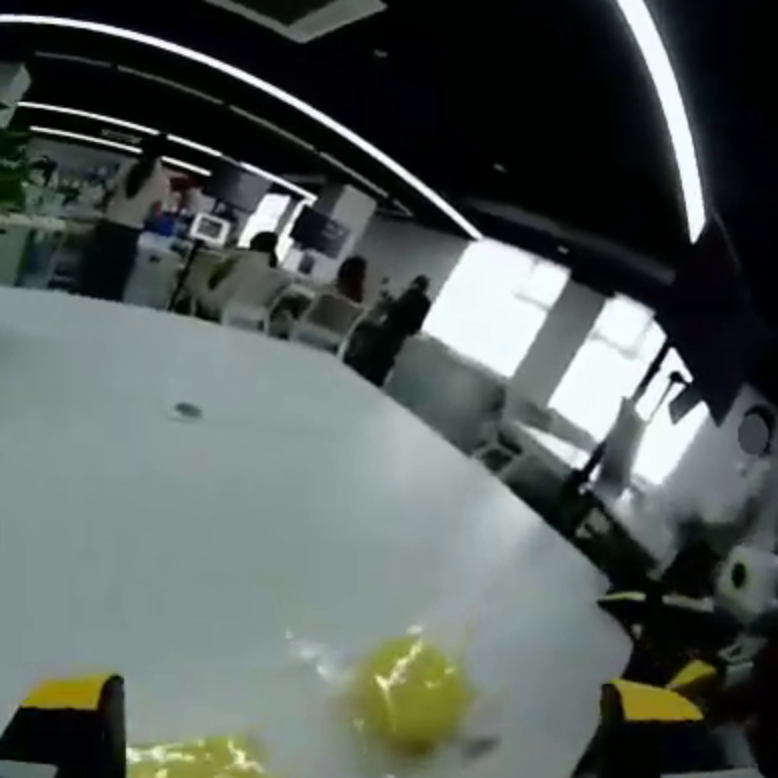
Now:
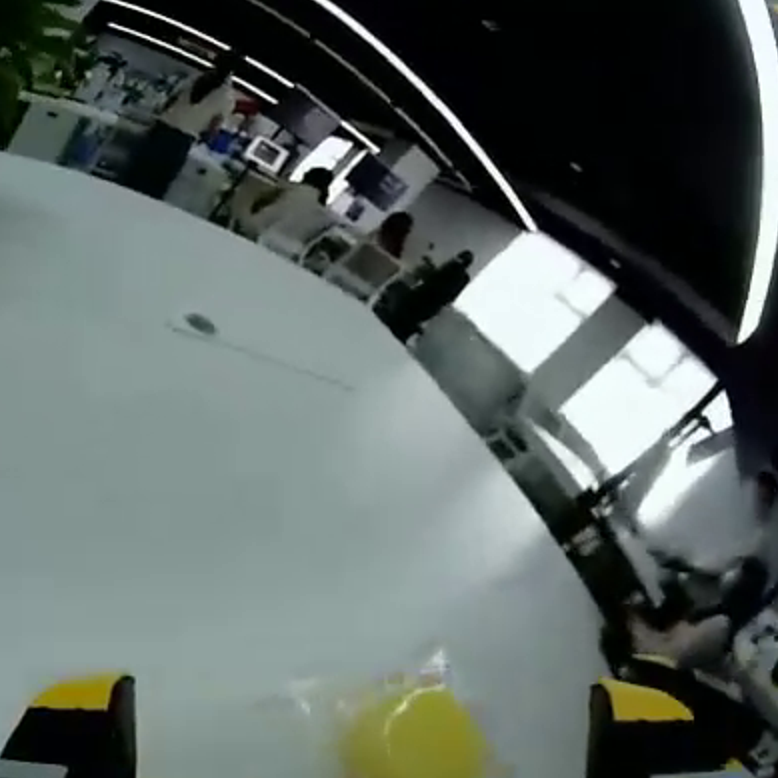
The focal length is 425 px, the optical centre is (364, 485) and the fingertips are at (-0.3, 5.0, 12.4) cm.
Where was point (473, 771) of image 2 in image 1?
[466, 697]
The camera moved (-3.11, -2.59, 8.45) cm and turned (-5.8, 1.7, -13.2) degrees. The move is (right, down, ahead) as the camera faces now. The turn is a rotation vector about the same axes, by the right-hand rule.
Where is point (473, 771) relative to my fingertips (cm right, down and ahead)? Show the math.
In image 1: (466, 697)
Lens distortion: too large to triangulate
Depth ~ 19.2 cm
Right of the camera ~ 6.0 cm
Down from the camera ~ 15.9 cm
Offset = (right, down, depth) - fingertips = (6.0, 15.9, 19.2) - (-0.3, 5.0, 12.4) = (6.3, 10.9, 6.8) cm
Would closing now pinch that exact spot? no
